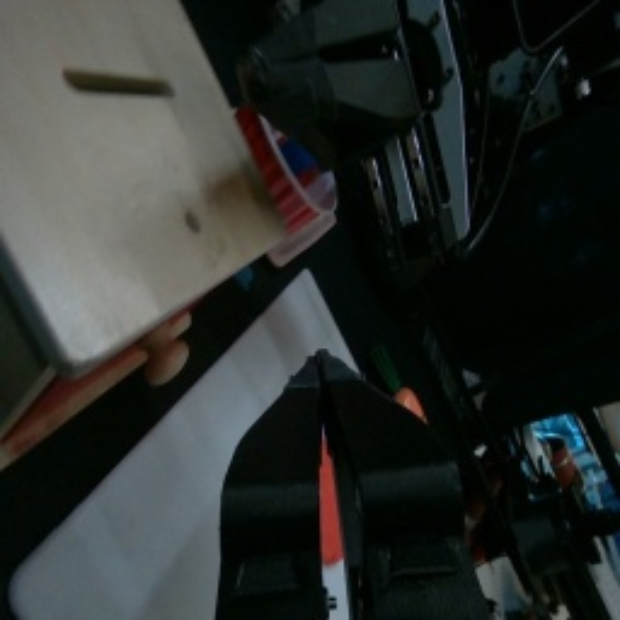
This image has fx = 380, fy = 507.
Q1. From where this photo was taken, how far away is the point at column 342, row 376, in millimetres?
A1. 119 millimetres

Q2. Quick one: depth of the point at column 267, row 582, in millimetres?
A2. 68 millimetres

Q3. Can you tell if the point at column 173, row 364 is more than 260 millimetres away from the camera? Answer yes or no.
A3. no

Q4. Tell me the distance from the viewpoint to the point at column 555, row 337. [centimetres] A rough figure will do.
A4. 69 centimetres

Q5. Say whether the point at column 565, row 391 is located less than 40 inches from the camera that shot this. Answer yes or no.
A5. yes

